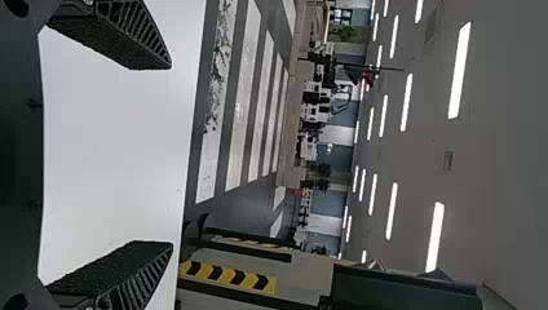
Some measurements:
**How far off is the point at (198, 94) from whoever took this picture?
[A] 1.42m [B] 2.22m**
B

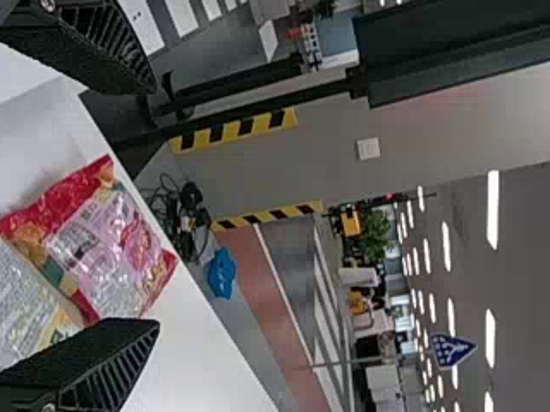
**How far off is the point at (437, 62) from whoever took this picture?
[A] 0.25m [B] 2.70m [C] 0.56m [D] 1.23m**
D

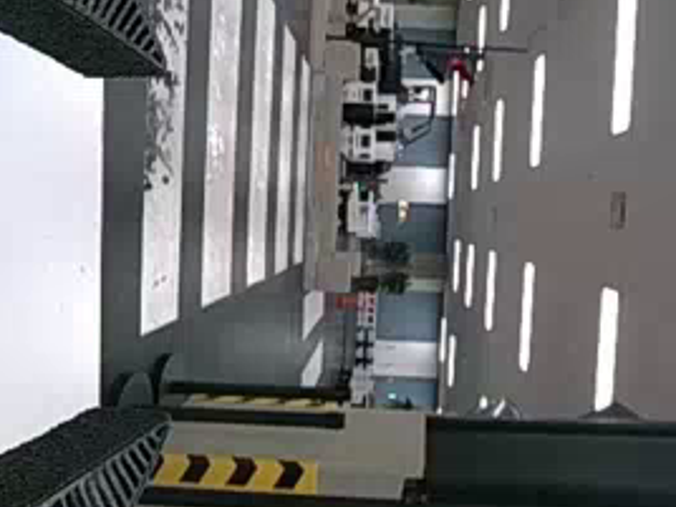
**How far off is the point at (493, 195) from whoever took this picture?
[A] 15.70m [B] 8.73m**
B

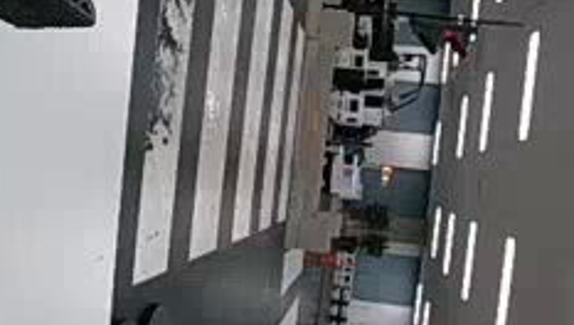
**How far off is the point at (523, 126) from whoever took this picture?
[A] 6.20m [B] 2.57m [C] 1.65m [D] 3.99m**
A

